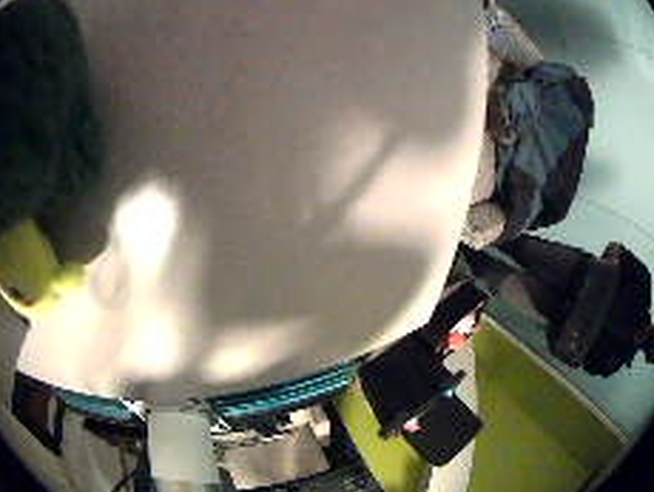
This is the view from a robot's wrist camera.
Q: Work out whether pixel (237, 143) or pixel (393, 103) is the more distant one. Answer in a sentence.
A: Pixel (393, 103) is farther.
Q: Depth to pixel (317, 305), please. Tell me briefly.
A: 168mm.
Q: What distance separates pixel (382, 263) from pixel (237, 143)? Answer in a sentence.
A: It's about 140mm.
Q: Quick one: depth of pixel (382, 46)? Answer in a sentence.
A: I'd say 90mm.
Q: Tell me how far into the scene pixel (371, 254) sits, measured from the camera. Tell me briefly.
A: 165mm from the camera.
